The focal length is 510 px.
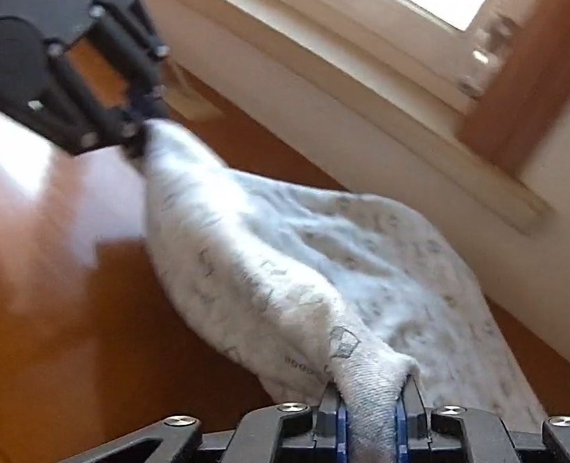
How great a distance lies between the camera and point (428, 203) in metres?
0.52

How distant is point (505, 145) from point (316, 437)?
45.4 cm

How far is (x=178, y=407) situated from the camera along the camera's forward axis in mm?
264

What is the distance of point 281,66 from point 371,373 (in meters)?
0.48

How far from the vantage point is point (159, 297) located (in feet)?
1.05

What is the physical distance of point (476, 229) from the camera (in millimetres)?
513

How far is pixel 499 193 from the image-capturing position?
0.46 m

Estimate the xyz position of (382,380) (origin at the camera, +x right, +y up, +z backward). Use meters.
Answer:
(0.025, -0.040, -0.133)

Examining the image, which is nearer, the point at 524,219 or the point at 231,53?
the point at 524,219

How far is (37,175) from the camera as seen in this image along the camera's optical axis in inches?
14.17

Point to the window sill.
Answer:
(361, 77)

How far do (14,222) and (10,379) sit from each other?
122 mm

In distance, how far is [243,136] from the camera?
54.9 cm

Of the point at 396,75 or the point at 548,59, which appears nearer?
the point at 548,59

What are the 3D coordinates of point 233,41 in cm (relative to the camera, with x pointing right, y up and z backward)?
(-6.5, 22.2, -58.4)

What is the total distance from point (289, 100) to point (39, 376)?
1.350ft

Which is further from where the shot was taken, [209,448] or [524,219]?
[524,219]

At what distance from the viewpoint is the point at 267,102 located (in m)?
0.58
